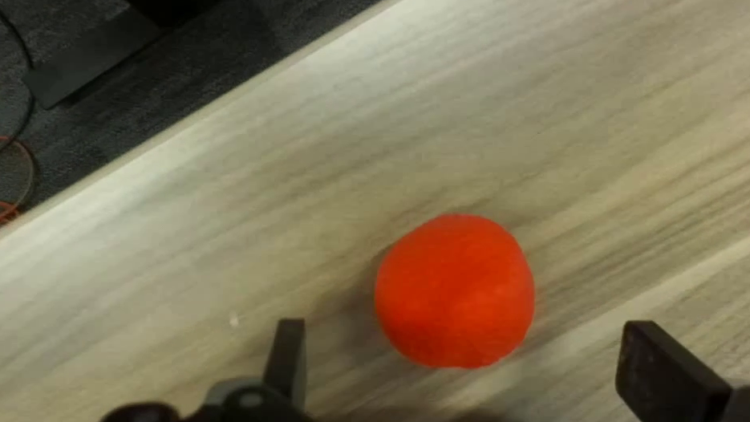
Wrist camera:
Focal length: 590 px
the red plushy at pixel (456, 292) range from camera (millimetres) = 144
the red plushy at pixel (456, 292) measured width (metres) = 0.04
